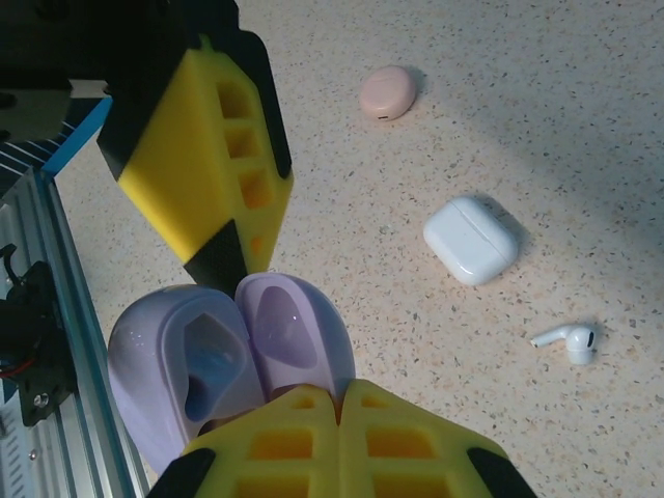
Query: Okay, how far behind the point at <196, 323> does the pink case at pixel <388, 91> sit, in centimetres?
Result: In this image, the pink case at pixel <388, 91> is behind the point at <196, 323> by roughly 24.5 cm.
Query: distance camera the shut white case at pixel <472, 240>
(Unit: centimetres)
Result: Relative to the camera, the shut white case at pixel <472, 240> sits at a depth of 26.0 cm.
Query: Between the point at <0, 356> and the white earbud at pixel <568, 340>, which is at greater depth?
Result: When the point at <0, 356> and the white earbud at pixel <568, 340> are compared by camera distance, the farther is the point at <0, 356>.
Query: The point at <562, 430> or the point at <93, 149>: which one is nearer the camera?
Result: Of the point at <562, 430> and the point at <93, 149>, the camera is closer to the point at <562, 430>.
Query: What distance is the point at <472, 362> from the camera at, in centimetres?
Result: Relative to the camera, the point at <472, 362> sits at a depth of 25.4 cm.
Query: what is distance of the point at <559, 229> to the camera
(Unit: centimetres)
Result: The point at <559, 229> has a depth from the camera of 25.8 cm.
